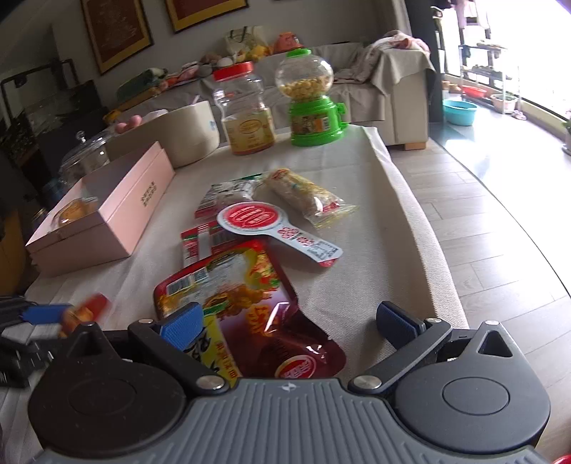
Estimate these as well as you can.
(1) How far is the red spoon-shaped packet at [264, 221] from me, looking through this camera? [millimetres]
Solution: Approx. 223 mm.
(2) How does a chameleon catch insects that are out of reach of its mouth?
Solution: It shoots out its long, sticky tongue to grab them.
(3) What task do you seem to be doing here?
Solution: Handling snack packets on a table
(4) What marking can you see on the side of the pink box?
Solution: There is a small barcode-like label printed on its side.
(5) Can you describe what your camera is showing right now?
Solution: Your black gripper is over a table with shiny snack packets, a pink box, a red-lidded jar and a green dispenser, with a covered sofa and a tiled floor beyond.
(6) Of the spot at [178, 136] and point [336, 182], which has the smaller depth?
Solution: Point [336, 182].
